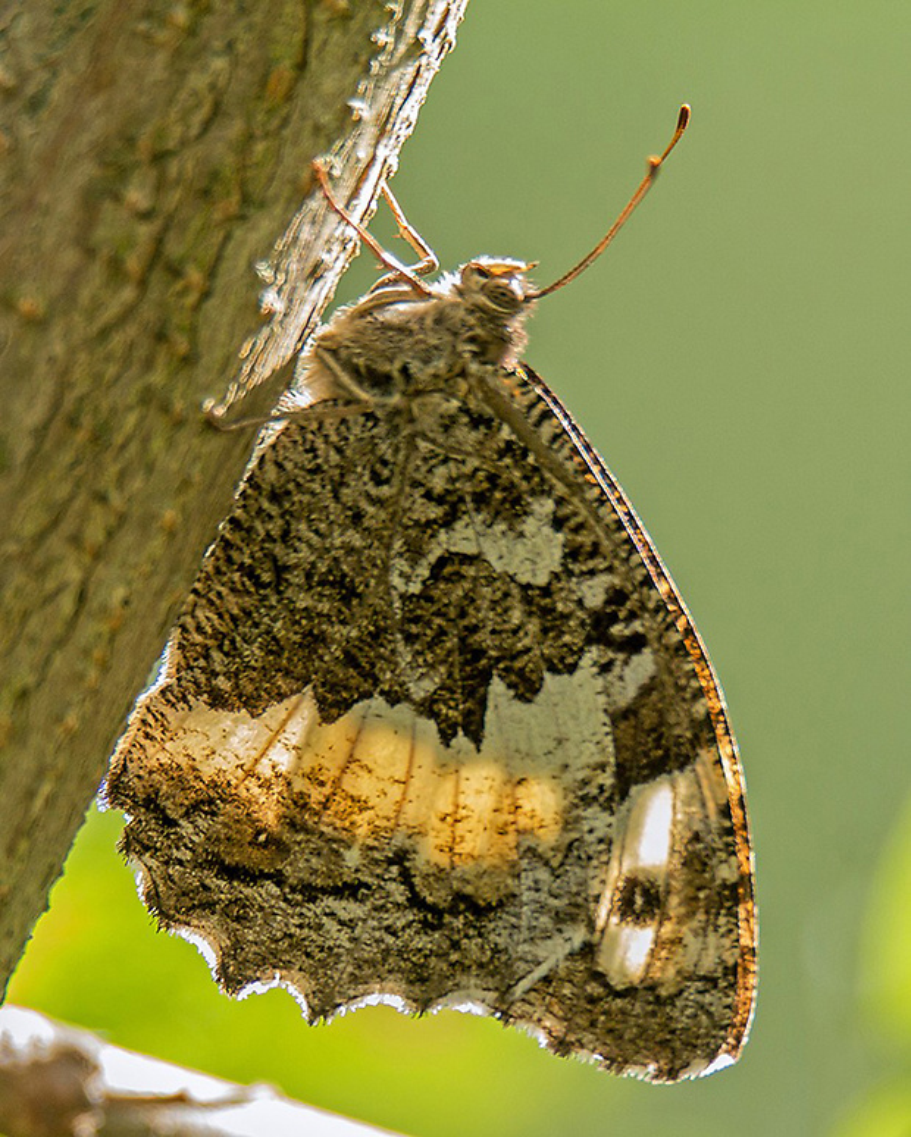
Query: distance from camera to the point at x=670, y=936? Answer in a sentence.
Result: In this image, the depth of the point at x=670, y=936 is roughly 8.5cm.
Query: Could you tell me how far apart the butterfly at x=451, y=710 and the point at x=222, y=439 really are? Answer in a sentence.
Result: The real-world distance between the butterfly at x=451, y=710 and the point at x=222, y=439 is approximately 2.1cm.
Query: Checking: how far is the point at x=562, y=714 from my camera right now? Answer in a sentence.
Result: In camera coordinates, the point at x=562, y=714 has a depth of 8.7cm.
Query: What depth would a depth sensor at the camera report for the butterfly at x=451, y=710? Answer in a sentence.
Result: The camera's distance to the butterfly at x=451, y=710 comes out to 8.6cm.
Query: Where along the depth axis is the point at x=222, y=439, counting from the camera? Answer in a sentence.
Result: In camera coordinates, the point at x=222, y=439 has a depth of 7.0cm.
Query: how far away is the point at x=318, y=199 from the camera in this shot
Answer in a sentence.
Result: From where the picture was taken, the point at x=318, y=199 is about 6.9cm away.
